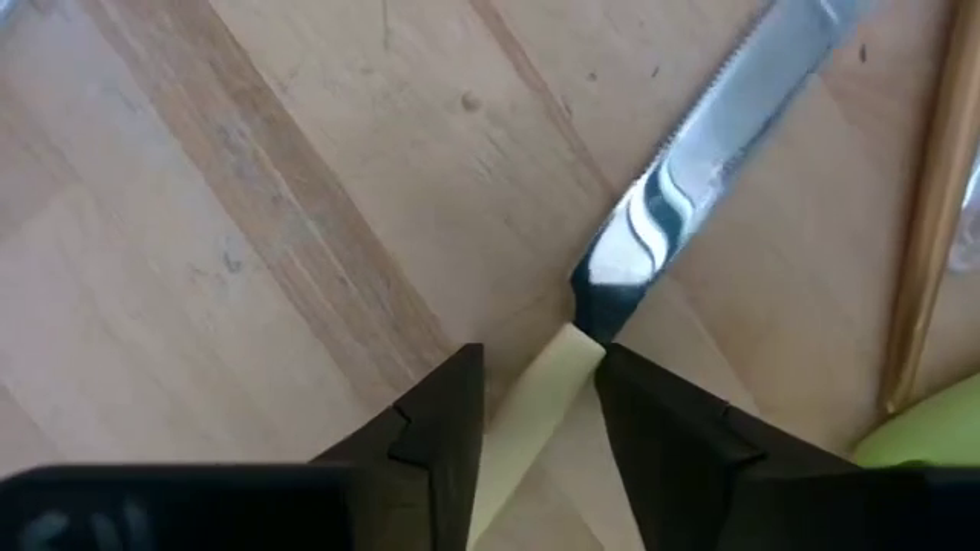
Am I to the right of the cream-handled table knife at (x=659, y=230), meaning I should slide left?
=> no
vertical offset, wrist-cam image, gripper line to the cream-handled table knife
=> Shift 1.2 inches up to line up.
